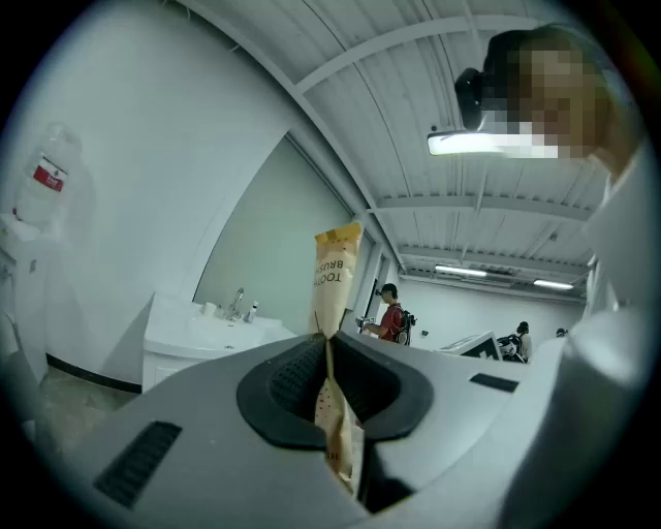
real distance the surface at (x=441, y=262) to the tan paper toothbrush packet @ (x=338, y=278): 4.10 m
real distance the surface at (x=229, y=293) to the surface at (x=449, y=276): 4.79 m
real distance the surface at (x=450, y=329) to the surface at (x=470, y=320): 0.58 m
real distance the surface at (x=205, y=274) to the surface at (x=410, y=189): 2.48 m
